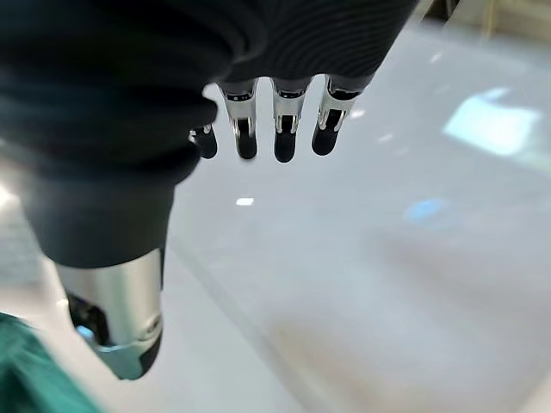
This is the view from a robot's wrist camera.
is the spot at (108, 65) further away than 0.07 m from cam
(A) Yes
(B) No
B
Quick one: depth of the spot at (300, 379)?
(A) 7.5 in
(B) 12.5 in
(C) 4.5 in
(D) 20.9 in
D
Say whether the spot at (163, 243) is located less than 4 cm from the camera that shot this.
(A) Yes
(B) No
B
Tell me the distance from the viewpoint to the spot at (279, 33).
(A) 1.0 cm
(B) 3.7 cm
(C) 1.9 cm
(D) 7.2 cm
D
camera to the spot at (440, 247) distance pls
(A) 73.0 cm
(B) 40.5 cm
B
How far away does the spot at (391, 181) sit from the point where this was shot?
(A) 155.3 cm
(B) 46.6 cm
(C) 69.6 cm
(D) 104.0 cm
B
